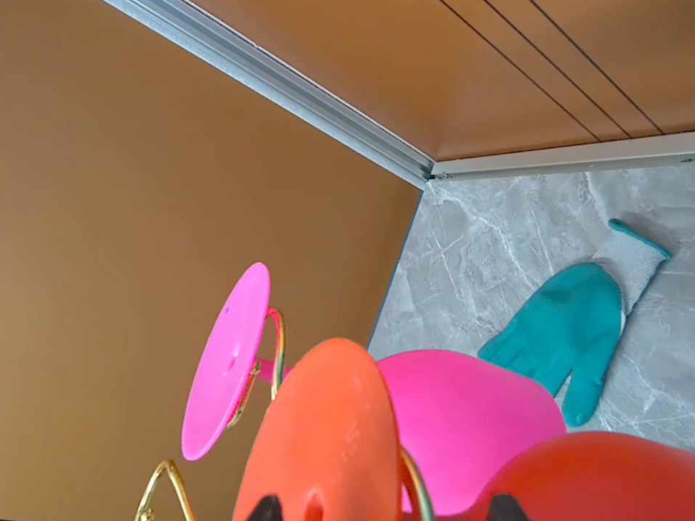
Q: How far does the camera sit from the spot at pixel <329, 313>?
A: 798 mm
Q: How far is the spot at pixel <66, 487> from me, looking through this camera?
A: 670 mm
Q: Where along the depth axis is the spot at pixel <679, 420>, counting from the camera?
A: 357 mm
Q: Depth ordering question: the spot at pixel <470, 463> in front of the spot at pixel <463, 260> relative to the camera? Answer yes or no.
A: yes
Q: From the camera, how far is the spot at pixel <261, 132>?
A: 727 mm
